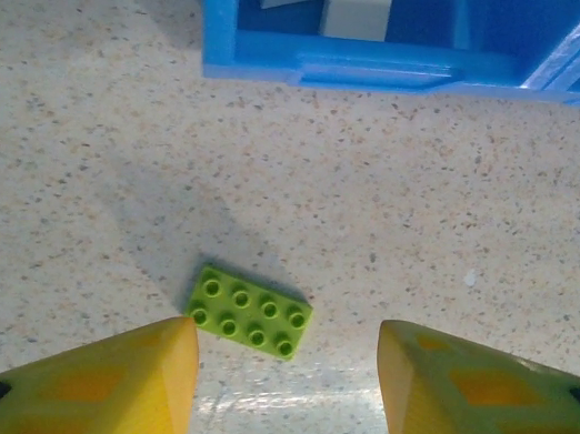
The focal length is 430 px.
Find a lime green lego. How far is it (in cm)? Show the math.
Location: (230, 306)
Edge pixels: (193, 292), (303, 334)
Size in pixels = √((303 - 193)² + (334 - 292)²) = 118 px
True size ≈ 6.2 cm
Distance from the camera = focal length × true size / size in pixels = 430 × 6.2 / 118 = 22.6 cm
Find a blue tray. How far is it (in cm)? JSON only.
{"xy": [517, 6], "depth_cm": 18.5}
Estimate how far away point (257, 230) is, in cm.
23.4
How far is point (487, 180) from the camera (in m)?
0.26
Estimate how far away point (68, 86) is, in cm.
21.4
